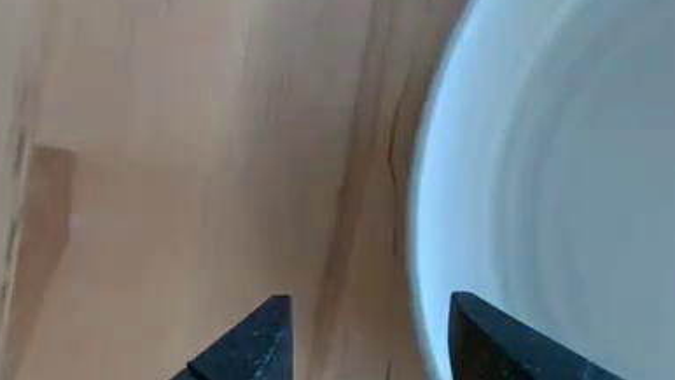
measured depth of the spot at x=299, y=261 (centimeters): 14.7
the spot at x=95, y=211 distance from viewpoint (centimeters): 14.8
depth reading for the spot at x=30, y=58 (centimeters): 14.7
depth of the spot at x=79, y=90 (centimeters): 14.7
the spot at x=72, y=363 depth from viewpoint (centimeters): 14.9
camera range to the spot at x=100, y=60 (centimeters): 14.7
